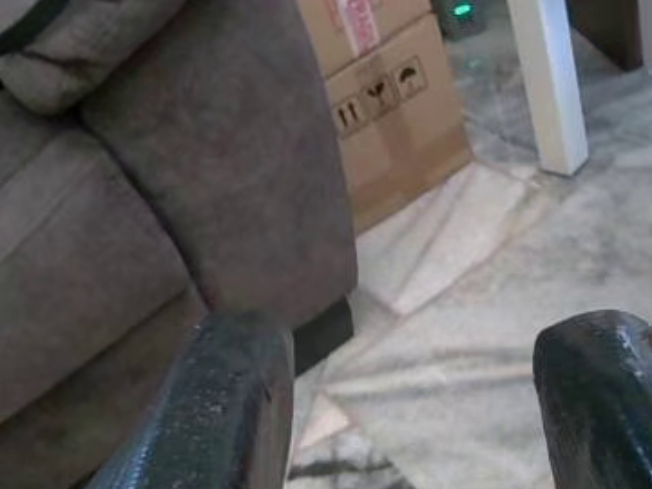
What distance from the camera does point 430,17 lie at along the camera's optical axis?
3.290 feet

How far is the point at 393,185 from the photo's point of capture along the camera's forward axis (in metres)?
1.07

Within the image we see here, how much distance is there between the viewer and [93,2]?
1.939 ft

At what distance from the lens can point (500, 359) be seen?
815 mm

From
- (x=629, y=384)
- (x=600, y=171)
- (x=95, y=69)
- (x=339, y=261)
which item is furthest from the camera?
(x=600, y=171)

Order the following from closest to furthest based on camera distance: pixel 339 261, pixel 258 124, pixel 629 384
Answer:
1. pixel 629 384
2. pixel 258 124
3. pixel 339 261

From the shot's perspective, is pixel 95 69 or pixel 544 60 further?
pixel 544 60

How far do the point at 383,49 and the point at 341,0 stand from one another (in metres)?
0.09

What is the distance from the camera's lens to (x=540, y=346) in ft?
0.32

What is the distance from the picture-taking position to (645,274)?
2.718 ft

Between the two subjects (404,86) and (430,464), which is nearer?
(430,464)

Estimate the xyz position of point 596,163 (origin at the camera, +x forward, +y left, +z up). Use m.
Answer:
(1.015, -0.380, 0.113)

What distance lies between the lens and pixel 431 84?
1039mm

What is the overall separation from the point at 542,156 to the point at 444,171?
150 mm

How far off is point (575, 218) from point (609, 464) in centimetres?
92.7

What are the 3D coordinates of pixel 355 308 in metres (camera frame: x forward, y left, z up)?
(0.969, -0.041, -0.086)

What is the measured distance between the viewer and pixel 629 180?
3.167 ft

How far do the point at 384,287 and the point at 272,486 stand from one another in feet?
2.98

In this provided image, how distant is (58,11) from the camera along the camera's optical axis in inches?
23.07

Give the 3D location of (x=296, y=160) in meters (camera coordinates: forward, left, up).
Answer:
(0.767, 0.030, 0.086)

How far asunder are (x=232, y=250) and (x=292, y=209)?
77 millimetres

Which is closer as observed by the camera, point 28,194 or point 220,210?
point 28,194

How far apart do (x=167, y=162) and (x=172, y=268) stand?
0.352 feet
